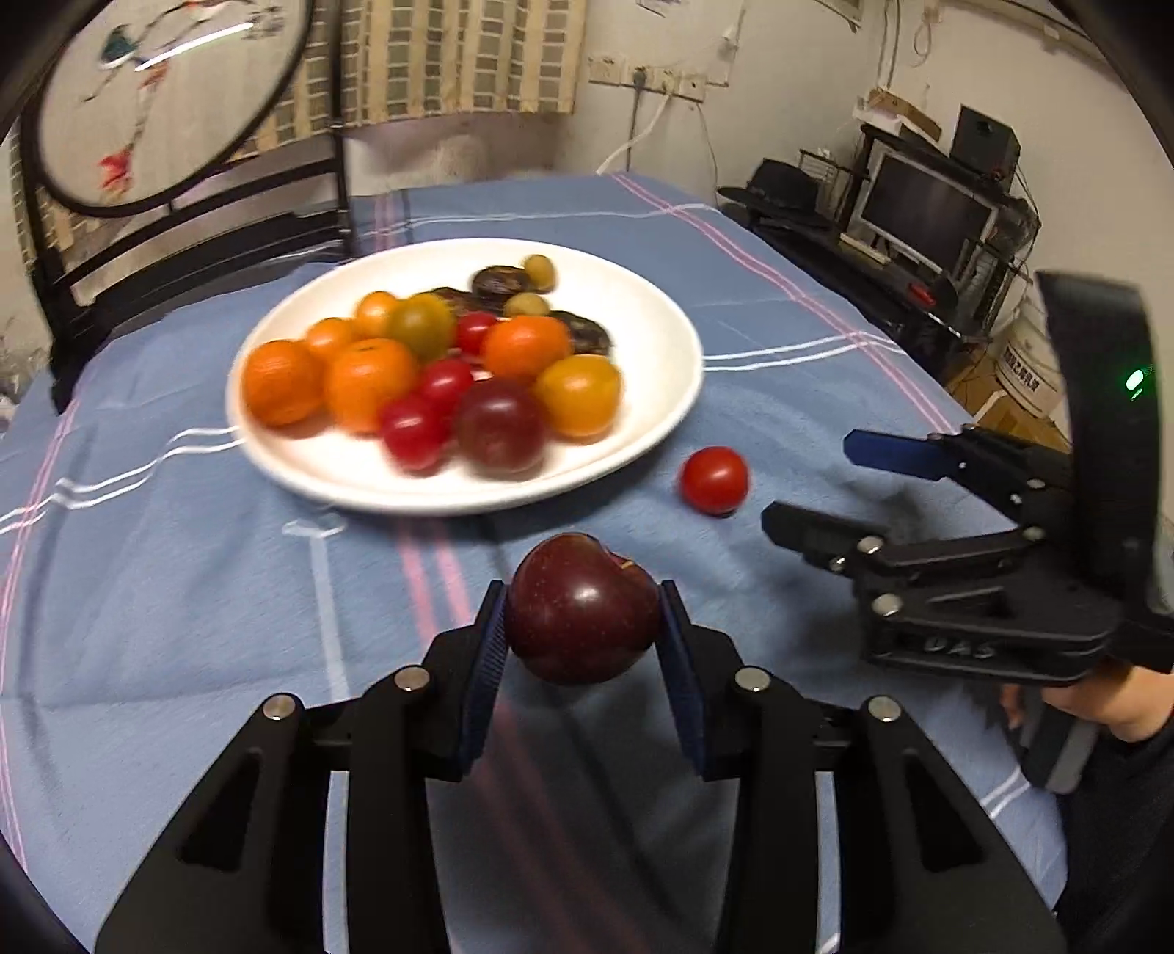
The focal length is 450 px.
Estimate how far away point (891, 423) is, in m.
0.25
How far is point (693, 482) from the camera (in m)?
0.19
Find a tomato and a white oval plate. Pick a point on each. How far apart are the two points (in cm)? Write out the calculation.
Tomato: pixel (715, 478), depth ≈ 18.2 cm
White oval plate: pixel (340, 468), depth ≈ 18.1 cm
Difference in the image plane ≈ 16.3 cm
Depth difference = 18.2 - 18.1 = 0.1 cm
Distance = √(difference in the image plane² + depth difference²) = √(16.3² + 0.1²) = 16.3 cm
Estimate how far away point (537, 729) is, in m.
0.13
